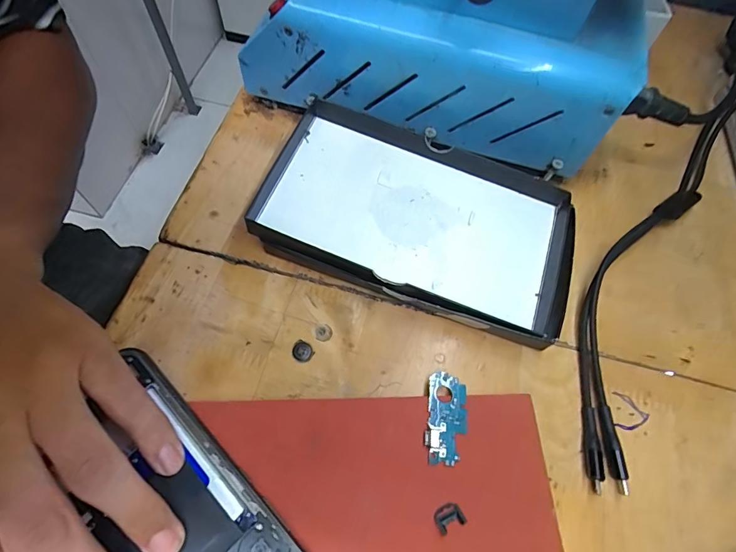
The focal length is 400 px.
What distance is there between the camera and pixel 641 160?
0.30 meters

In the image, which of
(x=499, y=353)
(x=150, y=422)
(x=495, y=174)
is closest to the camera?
(x=150, y=422)

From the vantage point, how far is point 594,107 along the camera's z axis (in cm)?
22.7

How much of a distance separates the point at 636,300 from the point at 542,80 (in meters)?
0.15

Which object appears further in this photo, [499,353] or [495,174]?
[495,174]

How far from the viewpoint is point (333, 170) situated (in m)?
0.26

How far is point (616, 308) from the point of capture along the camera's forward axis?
0.25 meters

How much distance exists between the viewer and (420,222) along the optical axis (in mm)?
251

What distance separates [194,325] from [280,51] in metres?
0.18

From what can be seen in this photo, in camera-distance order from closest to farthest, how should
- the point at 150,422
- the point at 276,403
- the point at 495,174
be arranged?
the point at 150,422, the point at 276,403, the point at 495,174

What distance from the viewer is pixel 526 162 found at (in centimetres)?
27.8

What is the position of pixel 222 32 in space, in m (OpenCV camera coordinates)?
(-0.460, -0.772, 1.278)

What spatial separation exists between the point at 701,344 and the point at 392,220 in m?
0.20

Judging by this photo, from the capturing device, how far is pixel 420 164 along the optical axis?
271mm

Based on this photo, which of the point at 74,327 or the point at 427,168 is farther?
the point at 427,168

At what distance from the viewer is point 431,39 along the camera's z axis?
0.23 meters

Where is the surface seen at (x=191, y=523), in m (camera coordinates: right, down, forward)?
(-0.077, 0.108, 0.176)

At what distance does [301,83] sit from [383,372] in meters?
0.20

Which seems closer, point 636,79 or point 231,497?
point 231,497

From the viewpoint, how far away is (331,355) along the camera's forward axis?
229 millimetres

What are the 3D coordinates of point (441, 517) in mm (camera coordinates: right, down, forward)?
(35, 114, 191)

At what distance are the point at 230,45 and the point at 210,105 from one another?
244 millimetres

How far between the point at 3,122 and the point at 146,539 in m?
0.24
